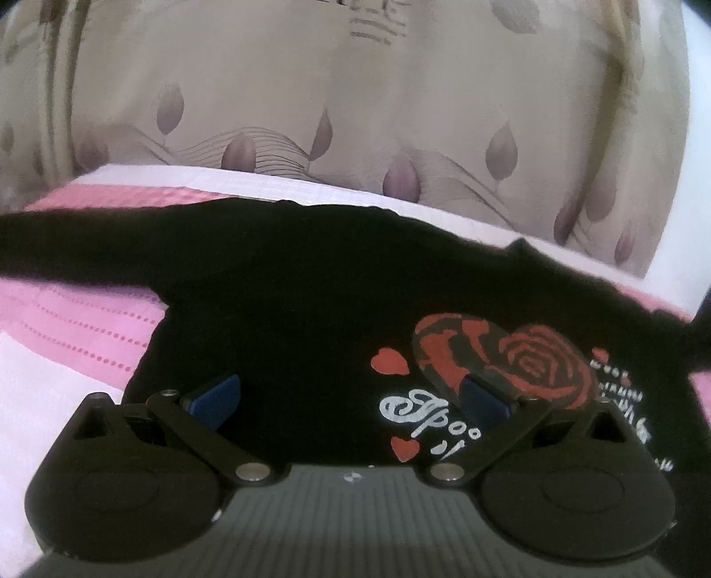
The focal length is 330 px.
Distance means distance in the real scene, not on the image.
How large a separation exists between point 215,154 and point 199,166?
0.118ft

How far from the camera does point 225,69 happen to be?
1.259ft

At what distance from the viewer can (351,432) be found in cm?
14.6

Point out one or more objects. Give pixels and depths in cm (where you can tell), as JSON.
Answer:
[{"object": "small black long-sleeved shirt", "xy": [289, 289]}, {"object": "beige curtain", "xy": [355, 111], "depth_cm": 40.5}]

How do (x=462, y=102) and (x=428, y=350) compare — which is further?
(x=462, y=102)

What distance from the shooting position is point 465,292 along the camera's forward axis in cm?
26.6

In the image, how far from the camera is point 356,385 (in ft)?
0.563

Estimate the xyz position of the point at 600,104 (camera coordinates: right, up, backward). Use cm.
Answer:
(40.8, 31.1, -34.7)

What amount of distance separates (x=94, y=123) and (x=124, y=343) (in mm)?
481

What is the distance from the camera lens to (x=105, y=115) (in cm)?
36.6

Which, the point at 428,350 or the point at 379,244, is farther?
the point at 379,244

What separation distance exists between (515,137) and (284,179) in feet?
1.168

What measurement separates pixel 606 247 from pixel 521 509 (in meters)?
0.627

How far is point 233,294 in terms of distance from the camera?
8.34 inches

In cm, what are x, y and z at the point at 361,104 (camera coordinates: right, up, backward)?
(1.6, 26.3, -39.9)

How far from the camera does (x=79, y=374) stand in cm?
12.4

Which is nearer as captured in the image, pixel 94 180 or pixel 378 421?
pixel 378 421

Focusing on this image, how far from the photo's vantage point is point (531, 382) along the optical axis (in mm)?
194
